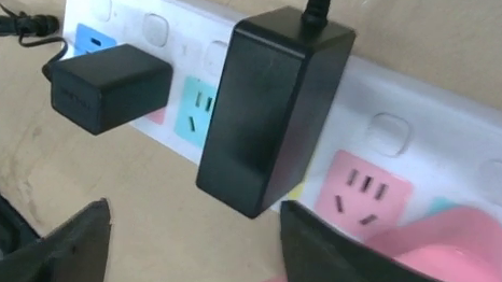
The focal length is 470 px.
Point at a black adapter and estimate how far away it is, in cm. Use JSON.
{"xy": [108, 83], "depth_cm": 20.5}
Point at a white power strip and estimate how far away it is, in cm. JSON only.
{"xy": [454, 155], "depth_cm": 16.9}
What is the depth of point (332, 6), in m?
0.214
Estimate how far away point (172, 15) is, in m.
0.232
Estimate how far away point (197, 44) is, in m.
0.226
